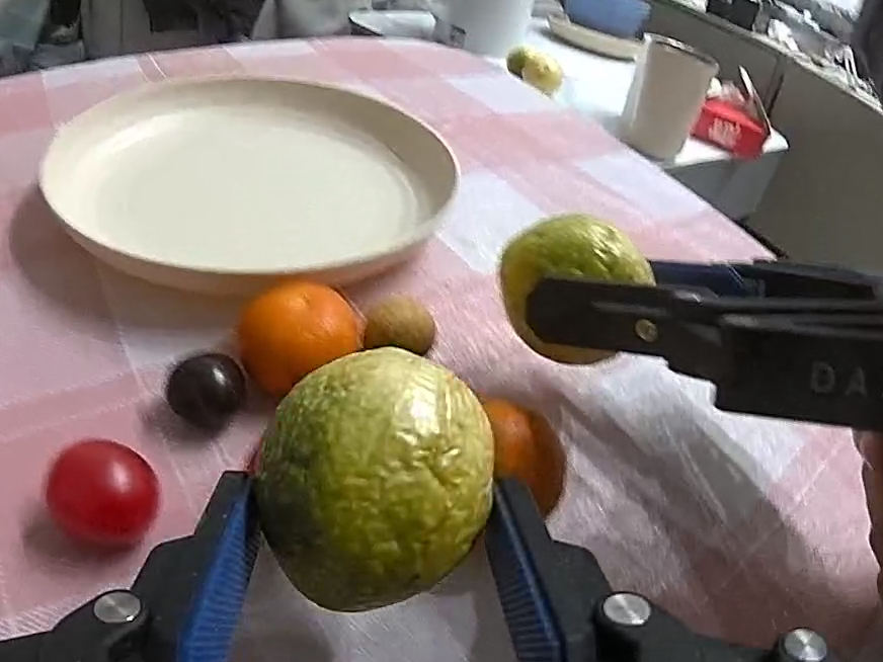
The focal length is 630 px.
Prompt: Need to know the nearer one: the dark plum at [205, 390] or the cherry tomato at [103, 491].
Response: The cherry tomato

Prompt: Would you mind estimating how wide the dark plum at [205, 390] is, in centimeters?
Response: Around 2.6 cm

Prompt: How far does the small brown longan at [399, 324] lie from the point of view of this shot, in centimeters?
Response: Around 22.1 cm

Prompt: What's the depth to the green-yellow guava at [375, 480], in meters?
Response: Around 0.101 m

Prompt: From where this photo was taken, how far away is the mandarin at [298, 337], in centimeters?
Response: Around 20.2 cm

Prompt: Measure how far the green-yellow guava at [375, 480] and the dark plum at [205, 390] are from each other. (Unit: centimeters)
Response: Around 10.6 cm

